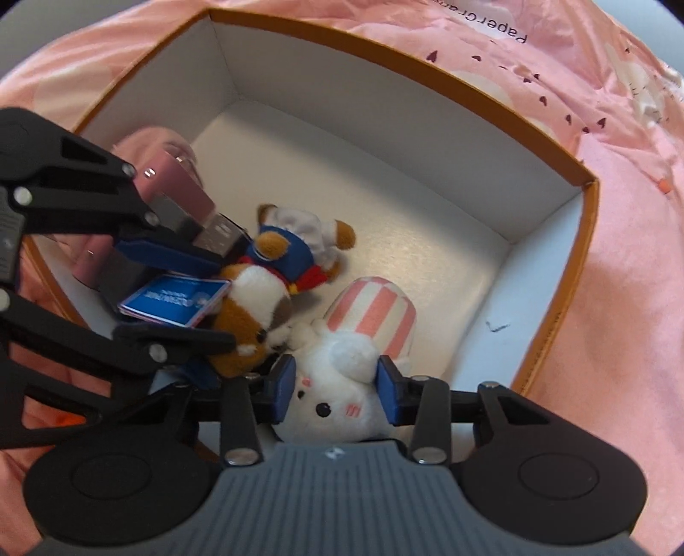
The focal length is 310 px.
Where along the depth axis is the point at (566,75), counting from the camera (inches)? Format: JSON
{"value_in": 10.6}

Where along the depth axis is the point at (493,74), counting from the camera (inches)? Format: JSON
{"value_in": 8.8}

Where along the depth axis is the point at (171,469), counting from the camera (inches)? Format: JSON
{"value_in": 1.9}

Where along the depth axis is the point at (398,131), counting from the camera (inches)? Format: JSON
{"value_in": 7.8}

